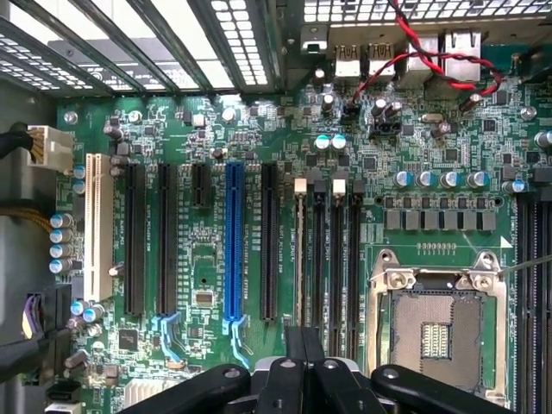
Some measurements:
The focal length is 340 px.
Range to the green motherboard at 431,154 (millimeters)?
194 millimeters

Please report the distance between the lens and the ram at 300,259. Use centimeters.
19.6 centimeters

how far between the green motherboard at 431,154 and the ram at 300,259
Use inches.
3.8 inches

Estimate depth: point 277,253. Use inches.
7.8 inches

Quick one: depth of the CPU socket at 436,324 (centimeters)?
19.2 centimeters

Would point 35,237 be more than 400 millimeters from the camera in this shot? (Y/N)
N

